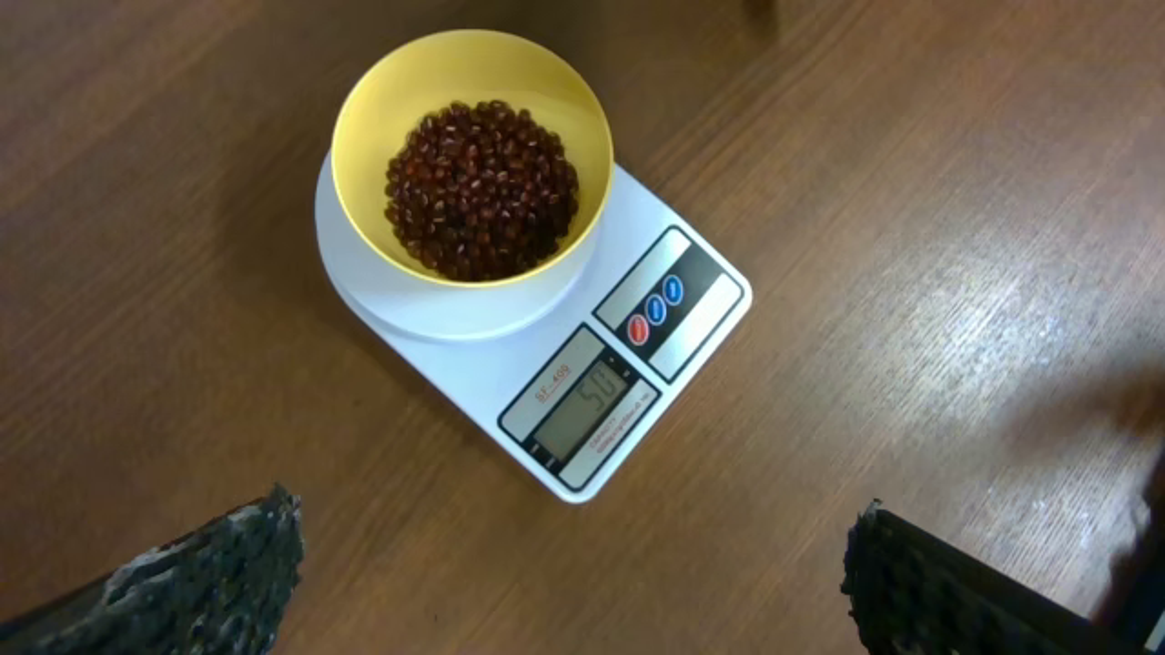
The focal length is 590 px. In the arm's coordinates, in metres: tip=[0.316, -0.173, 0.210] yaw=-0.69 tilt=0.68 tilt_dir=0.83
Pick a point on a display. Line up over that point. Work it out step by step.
Display: at (601, 388)
Going straight down, the gripper lands at: (563, 486)
Offset right in the image ≈ 0.019 m
Offset up in the image ≈ 0.049 m
Image right, in the arm's axes = (cos(yaw), sin(yaw)) = (cos(-0.69), sin(-0.69)) = (0.771, -0.637)
Image up, in the arm's axes = (-sin(yaw), cos(yaw)) = (0.637, 0.771)
Move = offset right × image right + offset up × image up = 0.019 × (0.771, -0.637) + 0.049 × (0.637, 0.771) = (0.046, 0.026) m
Target = tip + move = (0.316, -0.173) + (0.046, 0.026) = (0.362, -0.147) m
Distance to move = √(0.046² + 0.026²) = 0.053 m
Lined up to begin with (within 0.02 m)? 0.053 ≥ 0.02, so no
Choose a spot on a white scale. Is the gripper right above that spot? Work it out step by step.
White scale: at (565, 353)
Going straight down, the gripper lands at: (563, 486)
Offset right in the image ≈ 0.000 m
Offset up in the image ≈ 0.066 m
Image right, in the arm's axes = (cos(yaw), sin(yaw)) = (cos(-0.69), sin(-0.69)) = (0.771, -0.637)
Image up, in the arm's axes = (-sin(yaw), cos(yaw)) = (0.637, 0.771)
Move = offset right × image right + offset up × image up = 0.000 × (0.771, -0.637) + 0.066 × (0.637, 0.771) = (0.042, 0.051) m
Target = tip + move = (0.316, -0.173) + (0.042, 0.051) = (0.358, -0.122) m
Distance to move = √(0.042² + 0.051²) = 0.066 m
Lined up (within 0.02 m)? 0.066 ≥ 0.02, so no
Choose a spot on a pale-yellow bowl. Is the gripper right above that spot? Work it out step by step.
Pale-yellow bowl: at (466, 64)
Going straight down, the gripper lands at: (563, 486)
Offset right in the image ≈ -0.050 m
Offset up in the image ≈ 0.194 m
Image right, in the arm's axes = (cos(yaw), sin(yaw)) = (cos(-0.69), sin(-0.69)) = (0.771, -0.637)
Image up, in the arm's axes = (-sin(yaw), cos(yaw)) = (0.637, 0.771)
Move = offset right × image right + offset up × image up = -0.050 × (0.771, -0.637) + 0.194 × (0.637, 0.771) = (0.085, 0.181) m
Target = tip + move = (0.316, -0.173) + (0.085, 0.181) = (0.401, 0.008) m
Distance to move = √(0.085² + 0.181²) = 0.200 m
Lined up (within 0.02 m)? 0.200 ≥ 0.02, so no
